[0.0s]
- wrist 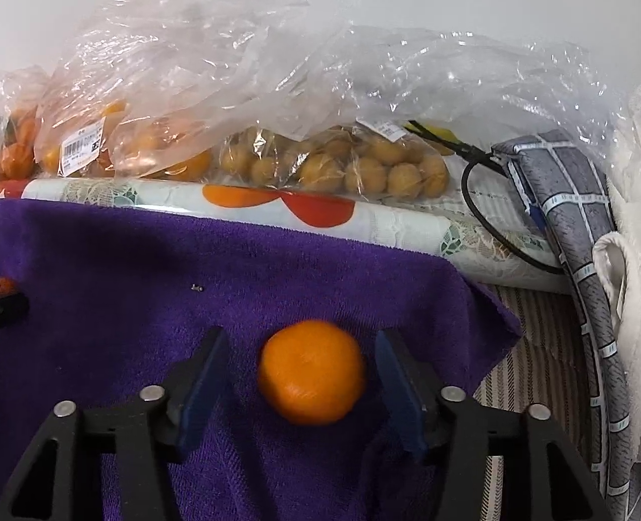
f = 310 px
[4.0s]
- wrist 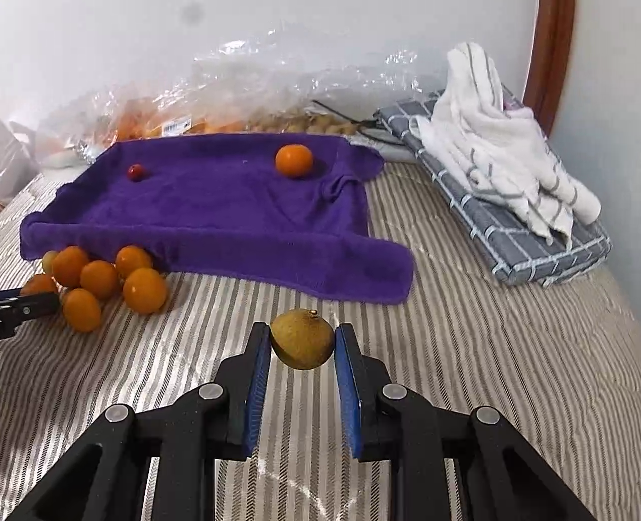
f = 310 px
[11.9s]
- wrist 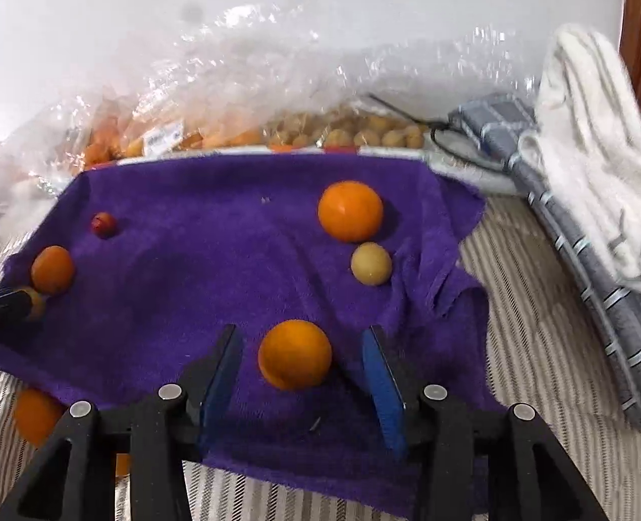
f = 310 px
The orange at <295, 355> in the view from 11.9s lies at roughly 12.8 cm from the camera.
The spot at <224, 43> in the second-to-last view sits 40.3 cm from the camera.
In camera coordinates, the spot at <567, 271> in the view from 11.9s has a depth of 18.7 cm.
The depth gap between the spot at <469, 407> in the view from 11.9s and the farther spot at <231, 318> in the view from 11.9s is 10.2 cm.
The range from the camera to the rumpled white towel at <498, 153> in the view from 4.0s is 26.4 cm.
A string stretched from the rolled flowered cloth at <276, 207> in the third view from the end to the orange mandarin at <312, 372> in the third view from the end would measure 8.3 cm.
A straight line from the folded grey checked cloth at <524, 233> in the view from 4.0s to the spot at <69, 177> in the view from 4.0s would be 62.8 cm long.
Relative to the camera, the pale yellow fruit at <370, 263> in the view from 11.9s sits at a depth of 17.1 cm.
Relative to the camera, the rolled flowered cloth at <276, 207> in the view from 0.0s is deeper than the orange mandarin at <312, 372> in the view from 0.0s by 5.1 cm.
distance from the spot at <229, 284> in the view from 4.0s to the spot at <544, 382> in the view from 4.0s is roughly 25.2 cm
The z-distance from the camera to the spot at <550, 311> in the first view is 15.9 cm.
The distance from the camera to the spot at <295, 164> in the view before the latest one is 32.1 cm.
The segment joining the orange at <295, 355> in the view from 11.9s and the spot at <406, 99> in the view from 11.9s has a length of 26.2 cm.
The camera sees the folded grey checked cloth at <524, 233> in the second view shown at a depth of 25.2 cm.
